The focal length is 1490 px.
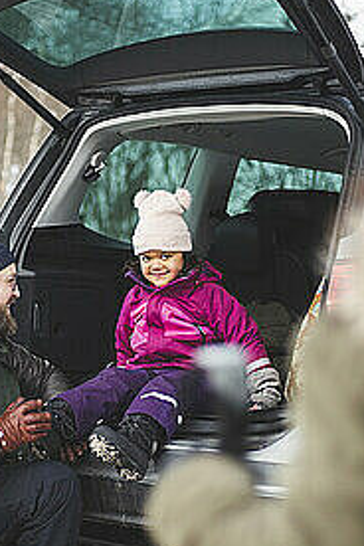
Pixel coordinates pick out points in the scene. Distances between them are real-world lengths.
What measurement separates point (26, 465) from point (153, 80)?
4.99 feet

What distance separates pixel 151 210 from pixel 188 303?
361mm

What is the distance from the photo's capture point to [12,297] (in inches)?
183

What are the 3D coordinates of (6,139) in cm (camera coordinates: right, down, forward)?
(-177, -135, 1499)

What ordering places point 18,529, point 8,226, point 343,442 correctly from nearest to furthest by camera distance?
point 343,442 < point 18,529 < point 8,226

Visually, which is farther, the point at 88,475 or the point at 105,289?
the point at 105,289

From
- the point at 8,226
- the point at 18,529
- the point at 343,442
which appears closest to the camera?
the point at 343,442

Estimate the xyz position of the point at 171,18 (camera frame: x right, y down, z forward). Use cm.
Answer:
(-4, -85, 495)

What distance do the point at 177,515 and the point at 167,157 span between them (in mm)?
4049

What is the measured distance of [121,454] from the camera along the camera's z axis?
452cm

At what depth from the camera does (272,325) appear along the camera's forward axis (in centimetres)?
569

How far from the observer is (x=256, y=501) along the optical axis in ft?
5.85

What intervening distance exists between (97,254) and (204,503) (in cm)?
389

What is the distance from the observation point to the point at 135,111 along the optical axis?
216 inches

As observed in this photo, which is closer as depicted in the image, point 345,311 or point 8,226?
point 345,311

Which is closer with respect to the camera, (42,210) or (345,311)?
(345,311)

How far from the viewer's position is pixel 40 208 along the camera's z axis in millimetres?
5559

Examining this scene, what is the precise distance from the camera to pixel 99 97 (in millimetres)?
5583

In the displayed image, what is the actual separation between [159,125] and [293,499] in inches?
157

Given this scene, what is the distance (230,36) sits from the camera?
16.2ft

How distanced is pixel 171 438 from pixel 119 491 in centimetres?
23

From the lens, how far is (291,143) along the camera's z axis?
5652 mm

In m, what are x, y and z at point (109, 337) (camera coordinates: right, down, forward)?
(-0.27, 0.24, 5.60)
